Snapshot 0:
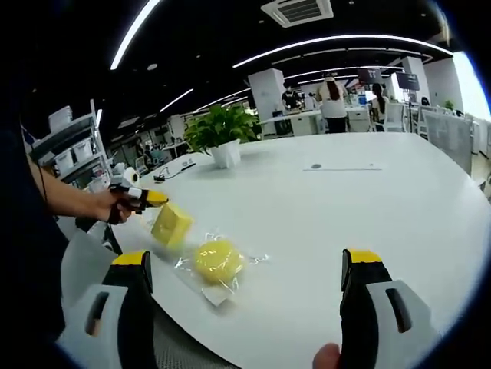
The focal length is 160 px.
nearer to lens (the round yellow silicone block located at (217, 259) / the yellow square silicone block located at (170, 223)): The round yellow silicone block
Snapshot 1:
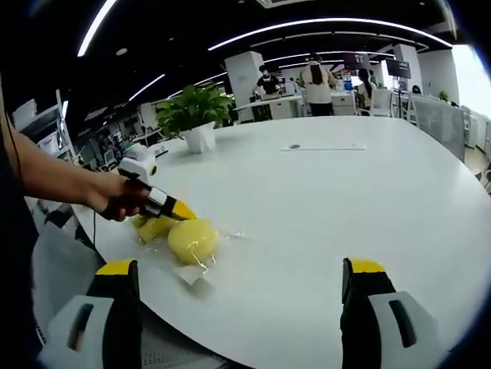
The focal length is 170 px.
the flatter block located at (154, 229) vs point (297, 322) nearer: Point (297, 322)
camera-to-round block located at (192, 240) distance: 23.9 cm
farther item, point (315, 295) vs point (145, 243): Point (145, 243)
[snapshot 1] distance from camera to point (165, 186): 56.0 cm
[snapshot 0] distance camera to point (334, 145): 71.8 cm
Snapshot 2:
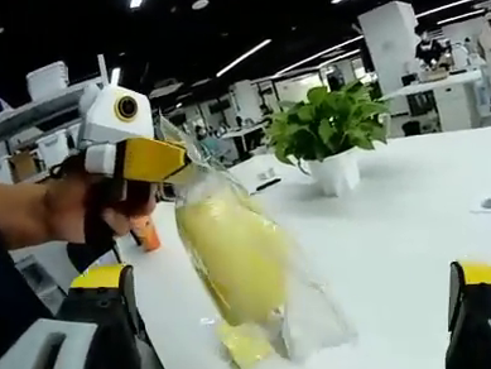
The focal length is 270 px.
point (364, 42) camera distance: 503.8 cm
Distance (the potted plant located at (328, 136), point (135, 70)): 471.5 cm
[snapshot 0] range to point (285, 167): 63.0 cm
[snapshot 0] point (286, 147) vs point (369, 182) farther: Point (286, 147)
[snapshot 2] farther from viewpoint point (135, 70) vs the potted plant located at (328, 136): Point (135, 70)
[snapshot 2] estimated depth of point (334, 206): 70.0 cm
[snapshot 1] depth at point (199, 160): 70.7 cm
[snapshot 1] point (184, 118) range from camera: 70.0 cm
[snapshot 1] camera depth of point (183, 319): 16.2 cm
